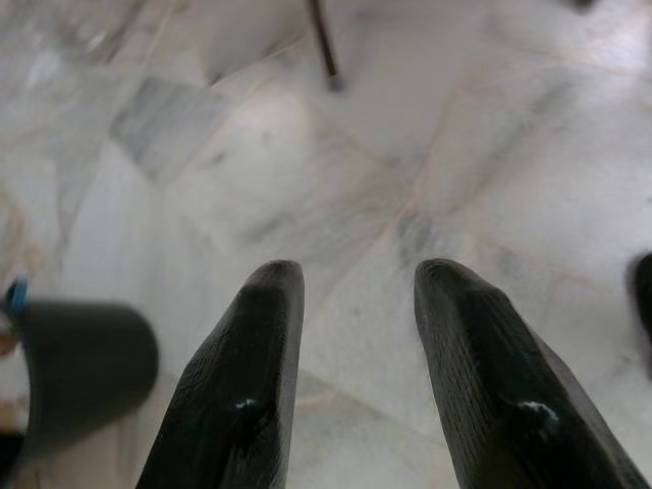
I'd like to know the distance between the spot at (169, 16) and the spot at (195, 23). Answer in millimeters. Tell me briefly.
About 61 millimetres, straight-line.
Quick one: the spot at (210, 64) or the spot at (328, 455), which is farther out from the camera? Tell me briefly.
The spot at (210, 64) sits farther back.
What distance separates the spot at (90, 226) from the camera? Answer in millimeters. Tell me briefly.
About 851 millimetres from the camera.
What's the distance from my viewpoint to the spot at (128, 429)? Answer in millimeters. Tell me briefly.
Depth: 819 millimetres.
Say the depth of the spot at (174, 146). Answer in millimeters. Tell me briefly.
820 millimetres from the camera.
Let me know the depth of the spot at (195, 23). Answer in millimeters. Tell me briefly.
I'd estimate 827 millimetres.
